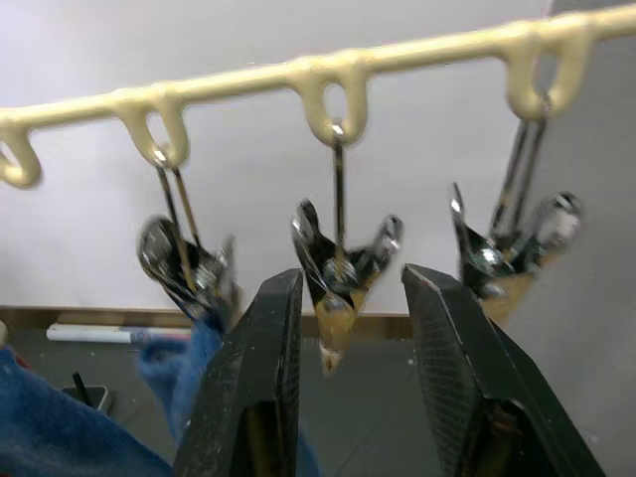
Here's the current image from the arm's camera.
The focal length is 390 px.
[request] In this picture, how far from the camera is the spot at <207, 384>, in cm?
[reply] approximately 6.6 cm
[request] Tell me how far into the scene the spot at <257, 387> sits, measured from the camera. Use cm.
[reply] approximately 6.4 cm
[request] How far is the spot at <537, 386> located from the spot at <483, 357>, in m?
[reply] approximately 0.009 m
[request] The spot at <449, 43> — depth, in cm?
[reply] approximately 13.4 cm
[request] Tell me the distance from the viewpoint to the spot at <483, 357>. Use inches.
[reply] approximately 2.7 in
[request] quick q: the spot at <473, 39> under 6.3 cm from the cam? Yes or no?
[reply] no
